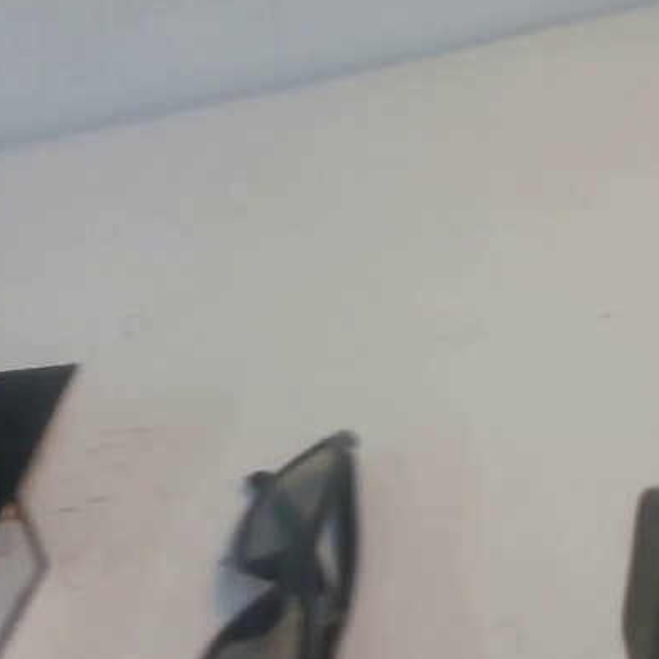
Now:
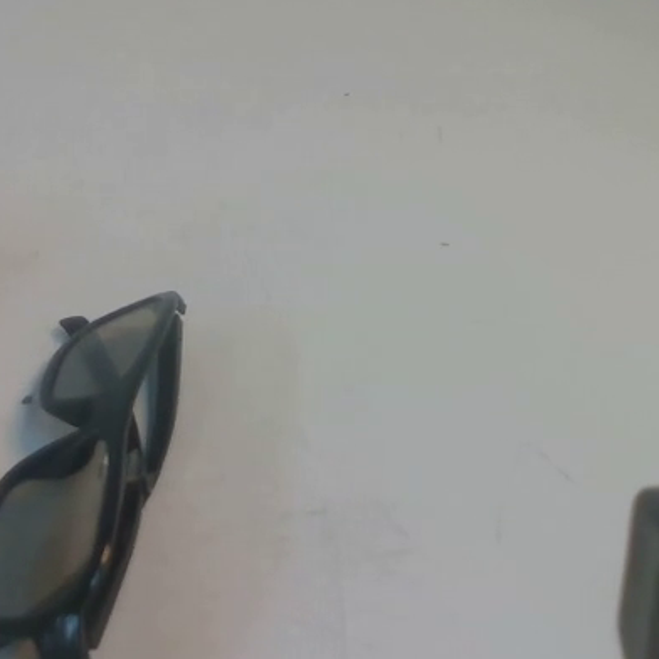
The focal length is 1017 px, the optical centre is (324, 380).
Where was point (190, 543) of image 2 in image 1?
out of view
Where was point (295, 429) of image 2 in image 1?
[473, 543]
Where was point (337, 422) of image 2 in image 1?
[514, 528]
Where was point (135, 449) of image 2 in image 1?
[323, 593]
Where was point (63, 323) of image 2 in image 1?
[248, 479]
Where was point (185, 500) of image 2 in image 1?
[378, 634]
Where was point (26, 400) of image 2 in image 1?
[223, 562]
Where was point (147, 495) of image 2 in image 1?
[339, 636]
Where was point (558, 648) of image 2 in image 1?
out of view
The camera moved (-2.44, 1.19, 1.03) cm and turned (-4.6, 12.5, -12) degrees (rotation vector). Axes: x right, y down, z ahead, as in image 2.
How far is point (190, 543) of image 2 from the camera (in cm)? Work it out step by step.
In image 1: out of view, so can't triangulate
Depth by eye ≈ 28.5 cm
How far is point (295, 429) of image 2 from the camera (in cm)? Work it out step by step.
In image 1: (473, 543)
Lens distortion: small
Without the rotation = (473, 543) rotated by (4.6, -12.5, 12) degrees = (223, 464)
Parallax in x = 223 - 295 = -72 px
Pixels from centre = 223 - 324 = -101 px
Depth = (focal length · move right - pixels from centre · move ahead) / parallax = (1017 · (-2.44) - (-101) · 1.03) / (-72) = (-2481.48 - (-104.03)) / (-72) = -2377.45 / (-72) = 33.0 cm
